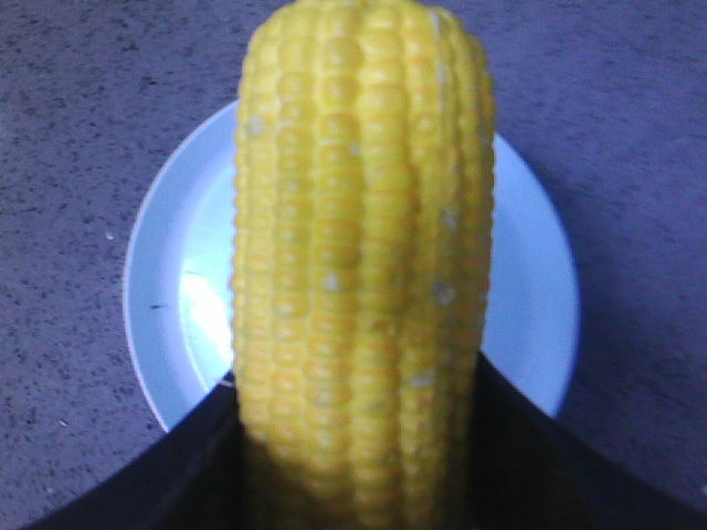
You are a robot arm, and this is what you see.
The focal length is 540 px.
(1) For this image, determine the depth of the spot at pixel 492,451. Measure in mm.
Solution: 78 millimetres
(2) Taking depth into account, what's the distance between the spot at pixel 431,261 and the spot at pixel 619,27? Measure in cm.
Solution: 22.7 centimetres
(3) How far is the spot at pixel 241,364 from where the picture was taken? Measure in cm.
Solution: 8.5 centimetres
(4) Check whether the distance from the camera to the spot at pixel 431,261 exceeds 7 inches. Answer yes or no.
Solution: no
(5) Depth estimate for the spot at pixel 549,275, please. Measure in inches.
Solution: 8.8 inches
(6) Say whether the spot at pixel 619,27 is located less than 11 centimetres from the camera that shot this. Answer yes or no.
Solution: no
